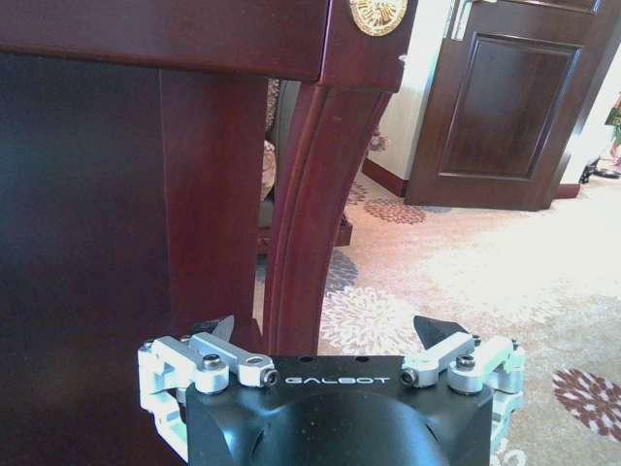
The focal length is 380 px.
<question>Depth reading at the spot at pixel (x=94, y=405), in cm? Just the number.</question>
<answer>64</answer>
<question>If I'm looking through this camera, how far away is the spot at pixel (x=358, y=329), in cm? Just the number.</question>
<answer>102</answer>
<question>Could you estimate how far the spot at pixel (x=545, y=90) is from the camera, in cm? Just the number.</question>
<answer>177</answer>
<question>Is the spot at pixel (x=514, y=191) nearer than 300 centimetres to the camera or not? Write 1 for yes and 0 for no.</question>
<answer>1</answer>
